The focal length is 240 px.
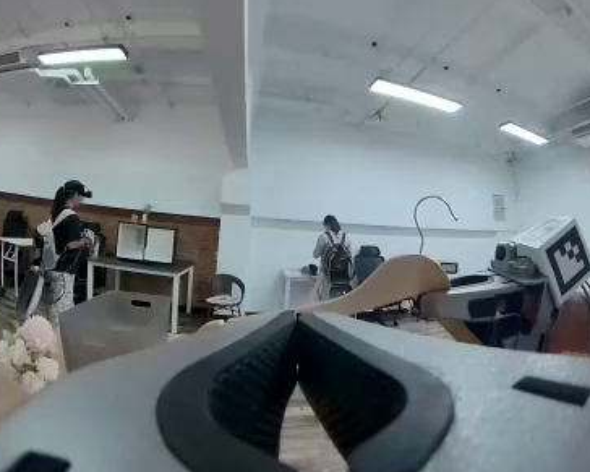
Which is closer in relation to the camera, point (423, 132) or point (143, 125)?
point (143, 125)

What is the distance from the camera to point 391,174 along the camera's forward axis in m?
3.842

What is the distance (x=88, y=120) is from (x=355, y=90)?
4183mm

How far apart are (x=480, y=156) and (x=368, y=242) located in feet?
10.594

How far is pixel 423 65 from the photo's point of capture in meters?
2.377

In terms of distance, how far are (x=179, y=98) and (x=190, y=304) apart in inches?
118.87

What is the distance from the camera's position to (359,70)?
2597 mm

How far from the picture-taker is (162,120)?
10.411 ft

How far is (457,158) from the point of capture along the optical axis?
13.456ft

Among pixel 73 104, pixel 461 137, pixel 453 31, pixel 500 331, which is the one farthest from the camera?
pixel 461 137

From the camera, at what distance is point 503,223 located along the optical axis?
4402 millimetres

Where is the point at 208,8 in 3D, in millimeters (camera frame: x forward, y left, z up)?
(716, 364, 925)

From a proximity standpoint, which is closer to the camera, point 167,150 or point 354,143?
point 167,150

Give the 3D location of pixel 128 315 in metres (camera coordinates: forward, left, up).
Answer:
(0.835, 0.630, -0.325)

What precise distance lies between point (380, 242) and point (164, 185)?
3394 mm

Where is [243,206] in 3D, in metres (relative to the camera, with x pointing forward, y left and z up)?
(3.229, 0.686, 0.384)

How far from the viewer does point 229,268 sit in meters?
3.271

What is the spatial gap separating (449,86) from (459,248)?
9.396ft

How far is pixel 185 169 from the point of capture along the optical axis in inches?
129.44

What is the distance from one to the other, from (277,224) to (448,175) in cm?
327.8

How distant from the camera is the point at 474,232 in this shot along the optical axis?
419.7 centimetres

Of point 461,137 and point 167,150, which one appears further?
point 461,137

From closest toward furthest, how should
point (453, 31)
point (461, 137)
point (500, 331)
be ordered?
point (500, 331) < point (453, 31) < point (461, 137)
